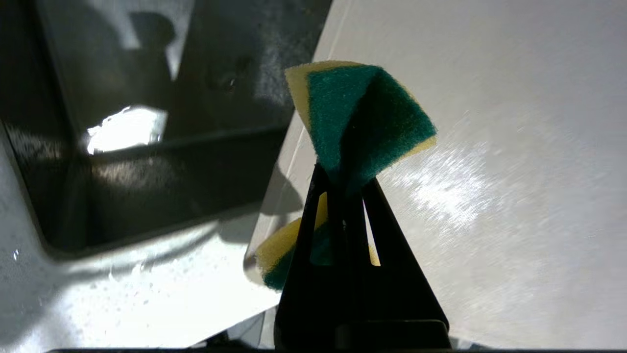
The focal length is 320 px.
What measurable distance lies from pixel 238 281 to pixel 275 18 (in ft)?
1.211

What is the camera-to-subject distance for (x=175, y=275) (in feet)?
0.736

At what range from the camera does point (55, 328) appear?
7.53 inches

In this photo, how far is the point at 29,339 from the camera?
0.609ft

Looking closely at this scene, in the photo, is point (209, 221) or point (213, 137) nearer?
point (209, 221)

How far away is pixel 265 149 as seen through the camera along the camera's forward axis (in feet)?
1.497

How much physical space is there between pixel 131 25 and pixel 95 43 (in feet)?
0.143

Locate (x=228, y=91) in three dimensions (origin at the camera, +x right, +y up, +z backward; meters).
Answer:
(-0.118, 0.123, -0.440)

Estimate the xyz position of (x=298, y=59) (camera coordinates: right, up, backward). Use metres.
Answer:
(-0.023, 0.186, -0.490)

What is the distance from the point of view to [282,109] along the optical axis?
1.613 feet

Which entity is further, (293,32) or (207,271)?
(293,32)

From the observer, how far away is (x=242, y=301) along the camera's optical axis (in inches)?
10.35

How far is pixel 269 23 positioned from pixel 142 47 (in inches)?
6.73

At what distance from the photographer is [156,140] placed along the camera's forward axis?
40.4cm

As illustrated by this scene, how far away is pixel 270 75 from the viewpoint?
469mm

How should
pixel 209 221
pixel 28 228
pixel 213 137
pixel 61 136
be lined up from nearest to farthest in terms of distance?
pixel 28 228
pixel 209 221
pixel 61 136
pixel 213 137

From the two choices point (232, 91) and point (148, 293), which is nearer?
point (148, 293)

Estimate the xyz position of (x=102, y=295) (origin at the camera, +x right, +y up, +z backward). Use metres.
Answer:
(-0.135, -0.073, -0.202)

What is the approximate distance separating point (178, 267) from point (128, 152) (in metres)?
0.232

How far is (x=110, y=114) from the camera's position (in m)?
0.373

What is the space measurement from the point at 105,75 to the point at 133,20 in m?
0.071

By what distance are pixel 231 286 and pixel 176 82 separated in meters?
0.279

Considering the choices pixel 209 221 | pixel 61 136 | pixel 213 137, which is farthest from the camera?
pixel 213 137
